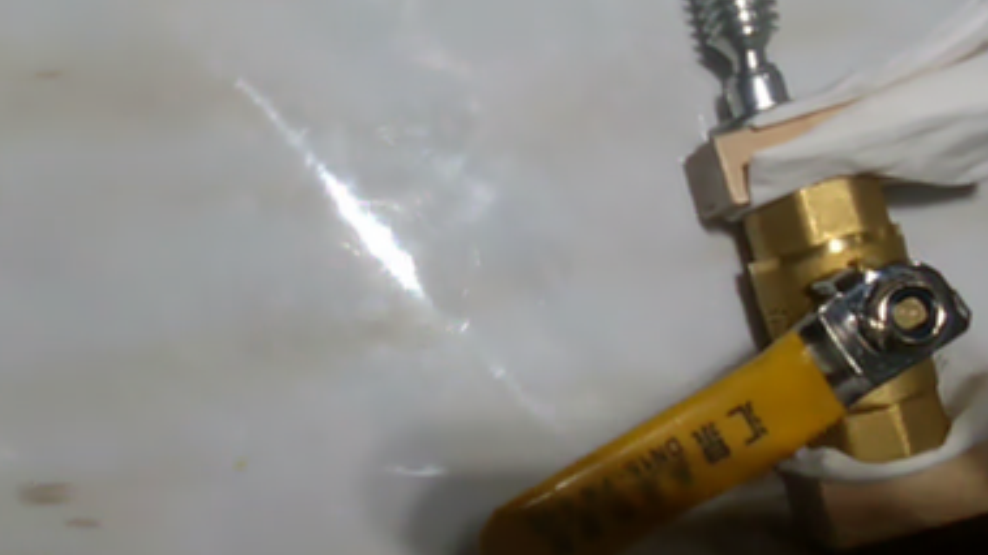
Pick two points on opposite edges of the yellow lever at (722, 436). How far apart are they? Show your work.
Actual span ≈ 1.8 cm
Endpoints: (696, 397), (750, 477)
Span in pixels = √((750 - 696)² + (477 - 397)²) = 97 px
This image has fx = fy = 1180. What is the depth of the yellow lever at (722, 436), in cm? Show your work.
Depth = focal length × actual span / span in pixels = 1180 × 1.8 / 97 = 21.9 cm
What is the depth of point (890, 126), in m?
0.229
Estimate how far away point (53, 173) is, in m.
0.269
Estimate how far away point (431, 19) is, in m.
0.267
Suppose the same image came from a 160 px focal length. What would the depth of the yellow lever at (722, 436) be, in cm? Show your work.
Depth = focal length × actual span / span in pixels = 160 × 1.8 / 97 = 3.0 cm
